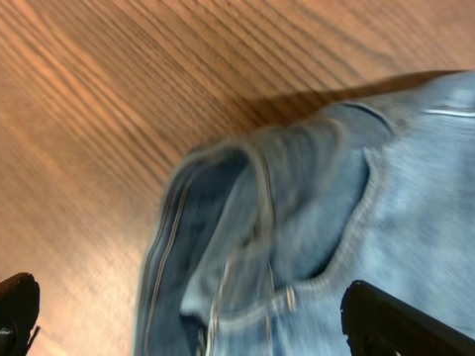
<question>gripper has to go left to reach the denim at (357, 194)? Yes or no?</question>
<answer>no</answer>
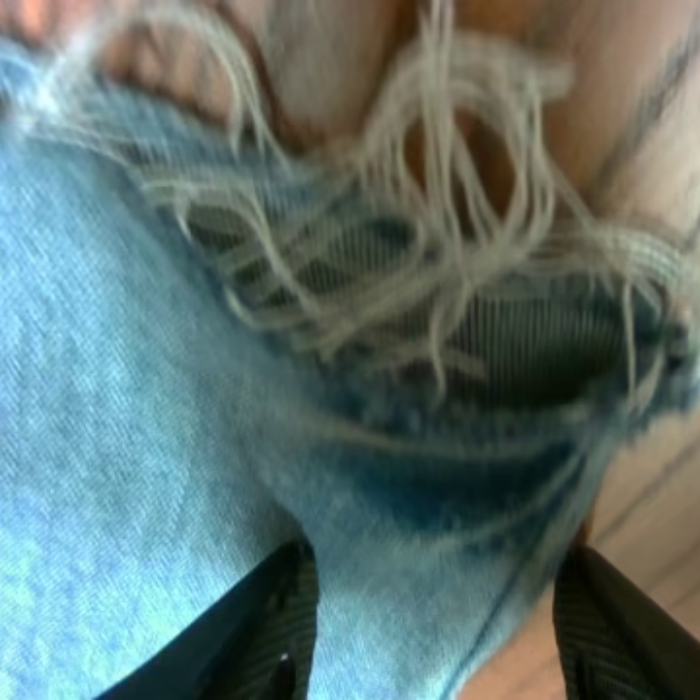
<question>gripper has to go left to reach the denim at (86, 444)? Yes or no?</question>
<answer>yes</answer>
